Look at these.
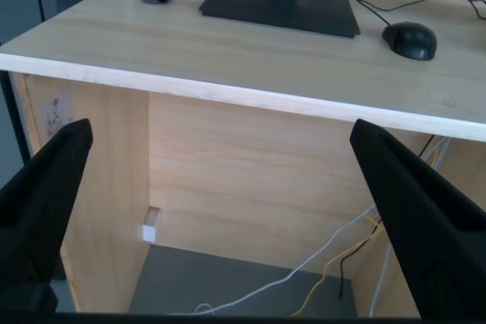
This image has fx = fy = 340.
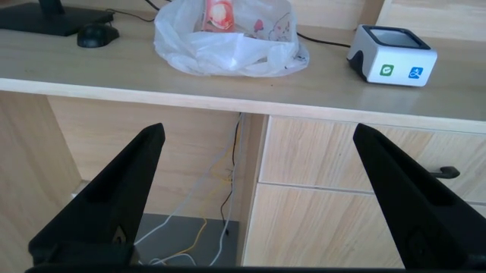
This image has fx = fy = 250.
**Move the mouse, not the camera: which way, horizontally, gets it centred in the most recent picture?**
right

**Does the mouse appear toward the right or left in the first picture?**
right

